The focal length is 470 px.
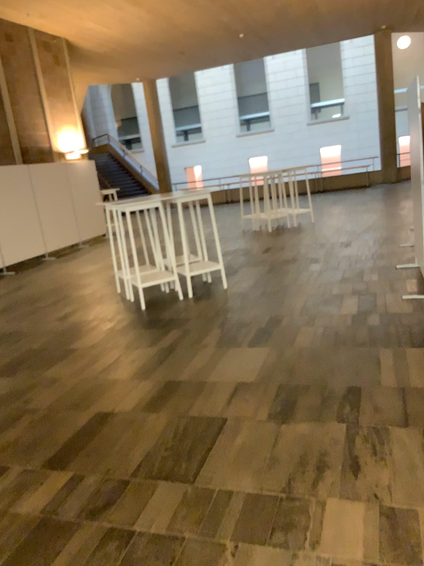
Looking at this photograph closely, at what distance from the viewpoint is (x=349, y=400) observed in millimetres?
2811

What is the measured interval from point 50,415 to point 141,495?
3.84 feet

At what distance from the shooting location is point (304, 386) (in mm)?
3049

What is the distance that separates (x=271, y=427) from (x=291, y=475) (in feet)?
1.48

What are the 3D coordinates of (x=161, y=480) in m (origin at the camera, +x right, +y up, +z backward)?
(-0.24, -0.99, -2.31)

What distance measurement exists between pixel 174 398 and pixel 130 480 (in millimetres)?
838

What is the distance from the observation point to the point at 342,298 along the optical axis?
183 inches

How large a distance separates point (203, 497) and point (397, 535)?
2.69 ft

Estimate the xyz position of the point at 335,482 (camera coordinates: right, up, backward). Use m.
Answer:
(0.56, -0.91, -2.12)

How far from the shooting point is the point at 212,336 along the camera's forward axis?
421 centimetres

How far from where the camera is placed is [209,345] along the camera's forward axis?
4000mm

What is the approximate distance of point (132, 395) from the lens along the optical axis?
128 inches

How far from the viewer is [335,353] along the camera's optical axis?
348cm

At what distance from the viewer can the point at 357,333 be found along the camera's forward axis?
3783mm

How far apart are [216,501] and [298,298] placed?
299 centimetres

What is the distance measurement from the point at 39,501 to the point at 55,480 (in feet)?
0.56

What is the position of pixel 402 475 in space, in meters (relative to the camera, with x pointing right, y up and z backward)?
(0.85, -0.89, -2.12)

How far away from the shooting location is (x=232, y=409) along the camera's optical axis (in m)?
2.90
